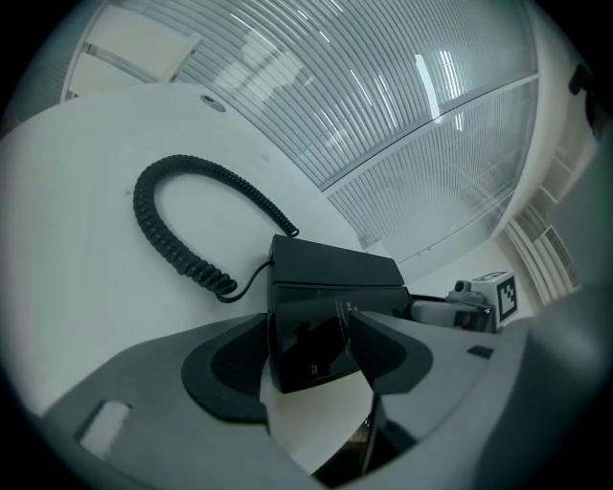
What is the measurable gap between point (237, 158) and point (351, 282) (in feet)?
0.739

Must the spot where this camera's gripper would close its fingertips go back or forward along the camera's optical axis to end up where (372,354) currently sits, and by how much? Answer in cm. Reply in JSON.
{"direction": "back", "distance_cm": 4.1}

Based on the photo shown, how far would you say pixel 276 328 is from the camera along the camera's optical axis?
0.292ft

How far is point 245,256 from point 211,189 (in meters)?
0.078

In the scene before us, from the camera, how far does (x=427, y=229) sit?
0.850 m

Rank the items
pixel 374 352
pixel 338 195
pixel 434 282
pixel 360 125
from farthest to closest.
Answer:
pixel 434 282
pixel 338 195
pixel 360 125
pixel 374 352

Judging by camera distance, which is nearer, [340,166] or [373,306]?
[373,306]

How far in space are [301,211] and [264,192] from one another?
94 millimetres

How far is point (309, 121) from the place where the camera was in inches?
13.89

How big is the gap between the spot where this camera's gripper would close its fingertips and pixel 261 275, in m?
0.062

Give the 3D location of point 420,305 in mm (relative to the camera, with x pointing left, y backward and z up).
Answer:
(-128, -133, -70)

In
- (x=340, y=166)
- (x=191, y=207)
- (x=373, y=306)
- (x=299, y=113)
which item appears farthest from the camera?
(x=340, y=166)

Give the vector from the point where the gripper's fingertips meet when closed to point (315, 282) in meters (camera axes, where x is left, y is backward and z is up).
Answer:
(0.001, -0.006, 0.022)

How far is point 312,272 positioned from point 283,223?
0.092 metres

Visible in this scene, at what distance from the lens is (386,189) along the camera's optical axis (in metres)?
0.585

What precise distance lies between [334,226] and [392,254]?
2.847ft

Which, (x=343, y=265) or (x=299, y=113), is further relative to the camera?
(x=299, y=113)

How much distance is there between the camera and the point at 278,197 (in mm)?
231

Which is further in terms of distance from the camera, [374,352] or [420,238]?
[420,238]

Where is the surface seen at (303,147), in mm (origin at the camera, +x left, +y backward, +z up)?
(14, -418, 315)

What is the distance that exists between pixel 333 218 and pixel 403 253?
0.940 meters

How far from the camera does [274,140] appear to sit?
383mm

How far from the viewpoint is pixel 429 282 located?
1.736m

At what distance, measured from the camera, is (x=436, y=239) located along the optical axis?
98.6cm

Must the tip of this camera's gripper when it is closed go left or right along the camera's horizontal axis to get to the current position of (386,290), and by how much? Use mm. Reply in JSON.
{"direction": "right", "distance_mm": 76}

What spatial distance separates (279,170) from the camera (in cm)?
29.1

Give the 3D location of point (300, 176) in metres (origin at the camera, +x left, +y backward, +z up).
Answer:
(0.022, -0.410, 0.205)
